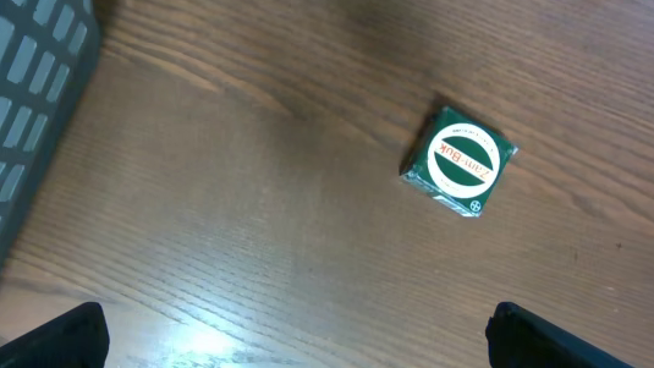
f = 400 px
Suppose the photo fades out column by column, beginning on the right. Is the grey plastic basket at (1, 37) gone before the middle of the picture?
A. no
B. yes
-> A
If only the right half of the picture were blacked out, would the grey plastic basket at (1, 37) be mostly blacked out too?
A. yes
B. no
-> B
